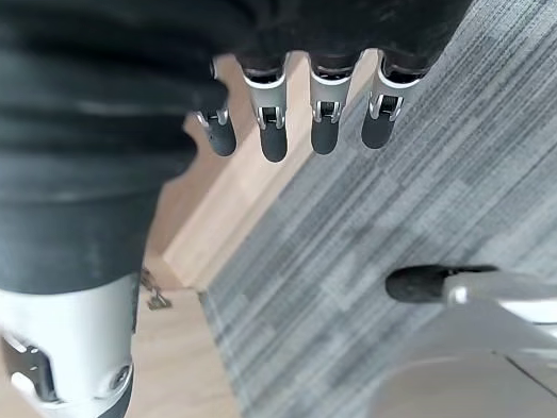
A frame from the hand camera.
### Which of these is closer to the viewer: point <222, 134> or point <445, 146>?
point <222, 134>

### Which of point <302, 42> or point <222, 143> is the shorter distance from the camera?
point <302, 42>

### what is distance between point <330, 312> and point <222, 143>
56.6 centimeters

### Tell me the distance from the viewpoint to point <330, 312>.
66.7 centimeters

